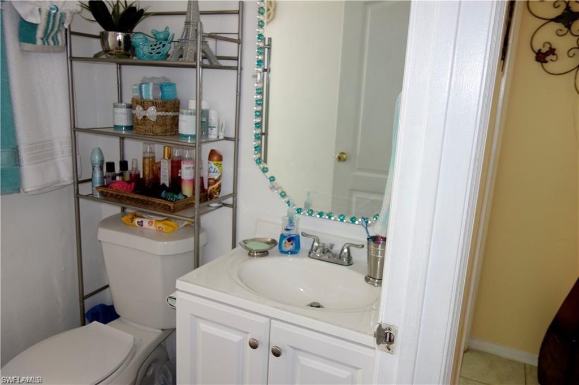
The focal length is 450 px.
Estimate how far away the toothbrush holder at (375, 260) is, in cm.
133.5
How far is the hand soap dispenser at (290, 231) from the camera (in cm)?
153.8
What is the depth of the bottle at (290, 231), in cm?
153.8
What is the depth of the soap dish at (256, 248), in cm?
151.7
